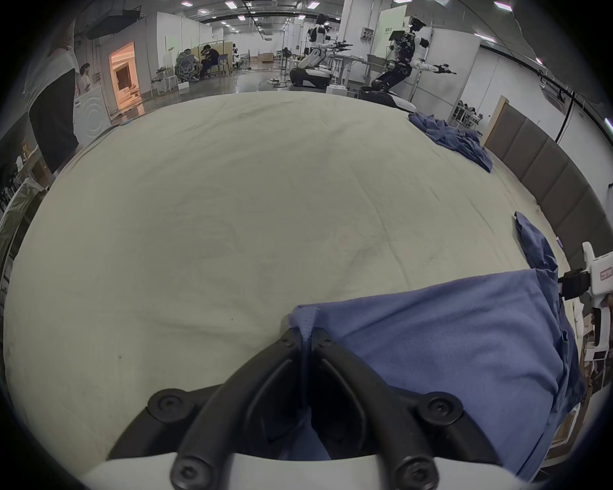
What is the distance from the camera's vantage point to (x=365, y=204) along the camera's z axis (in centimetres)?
17.1

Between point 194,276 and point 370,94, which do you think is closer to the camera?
point 194,276

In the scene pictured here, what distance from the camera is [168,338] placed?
8.6 cm

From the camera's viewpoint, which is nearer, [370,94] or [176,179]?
[176,179]

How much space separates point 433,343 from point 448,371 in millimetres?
27

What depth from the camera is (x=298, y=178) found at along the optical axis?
18.2 centimetres

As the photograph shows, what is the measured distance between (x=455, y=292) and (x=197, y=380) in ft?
0.627

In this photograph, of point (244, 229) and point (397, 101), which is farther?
point (397, 101)

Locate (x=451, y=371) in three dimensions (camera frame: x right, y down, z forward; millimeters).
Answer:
(103, 89, 87)

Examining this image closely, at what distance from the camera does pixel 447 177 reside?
25.1cm

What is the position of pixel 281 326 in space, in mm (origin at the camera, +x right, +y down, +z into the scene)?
(-14, 47, 102)

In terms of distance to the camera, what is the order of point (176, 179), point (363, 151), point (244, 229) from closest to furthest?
point (244, 229)
point (176, 179)
point (363, 151)

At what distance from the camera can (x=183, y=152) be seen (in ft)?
0.676

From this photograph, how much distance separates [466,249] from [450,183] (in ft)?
0.481

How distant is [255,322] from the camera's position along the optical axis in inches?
3.98

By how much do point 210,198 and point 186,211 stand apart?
0.98 inches

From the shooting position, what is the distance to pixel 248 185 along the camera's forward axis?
0.170 m

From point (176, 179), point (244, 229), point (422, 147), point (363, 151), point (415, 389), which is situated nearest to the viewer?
point (415, 389)

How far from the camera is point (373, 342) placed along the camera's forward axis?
0.100 meters

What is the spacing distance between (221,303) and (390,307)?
0.351 ft

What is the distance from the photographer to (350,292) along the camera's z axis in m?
0.119

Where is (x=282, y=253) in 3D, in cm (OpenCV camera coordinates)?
(-1.7, 0.6, 13.0)

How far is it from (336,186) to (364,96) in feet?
7.830
